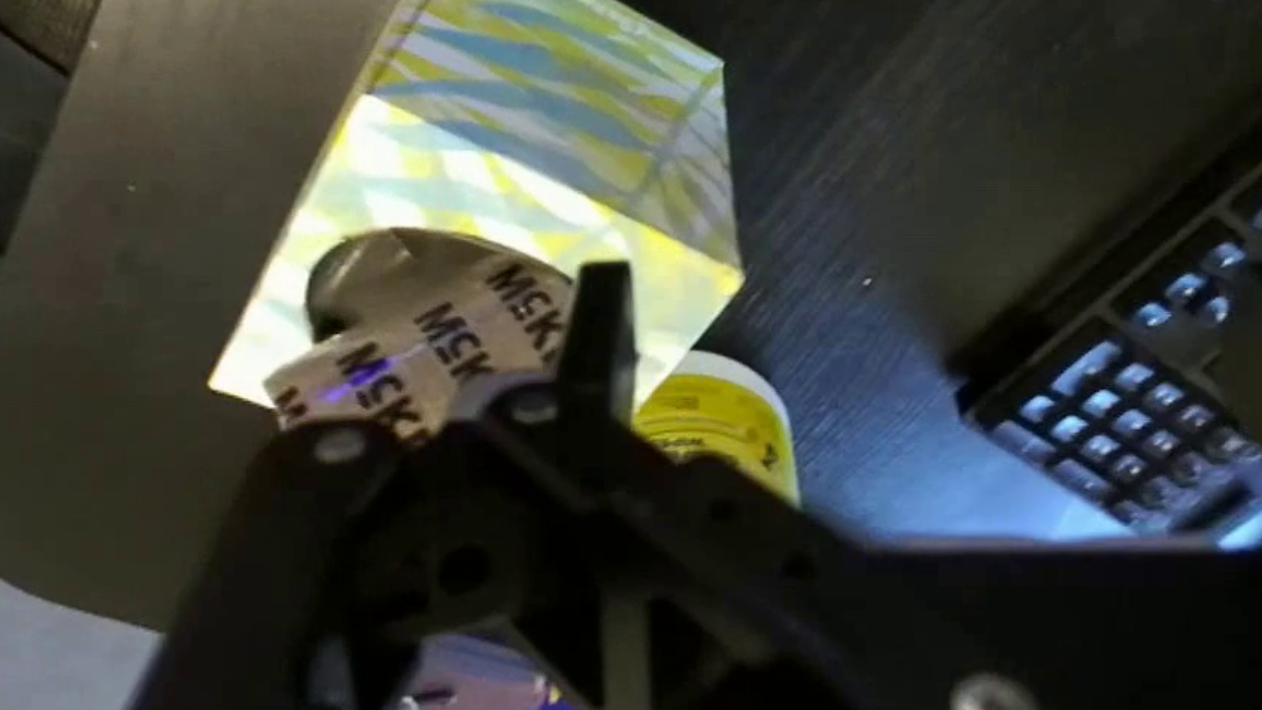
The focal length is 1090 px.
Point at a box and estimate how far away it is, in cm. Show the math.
Position in the image: (534, 134)
Edges: (327, 146), (700, 334)
Size in pixels = sqrt((700 - 327)^2 + (334 - 146)^2) = 418 px
True size ≈ 10.3 cm
Distance = focal length * true size / size in pixels = 1090 * 10.3 / 418 = 26.9 cm
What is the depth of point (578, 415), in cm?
11.5
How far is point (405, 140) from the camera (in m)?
0.257
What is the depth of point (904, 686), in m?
0.071
